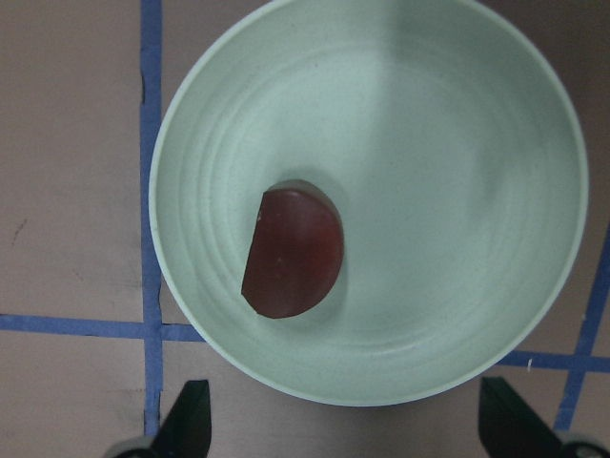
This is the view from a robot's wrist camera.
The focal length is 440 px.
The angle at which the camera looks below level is 75°.
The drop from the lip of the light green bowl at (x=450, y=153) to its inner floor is 2.2 centimetres.
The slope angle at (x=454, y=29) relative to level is 46°.
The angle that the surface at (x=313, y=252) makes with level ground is 6°.
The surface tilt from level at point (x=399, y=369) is 42°.
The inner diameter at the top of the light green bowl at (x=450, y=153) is 19.1 centimetres.
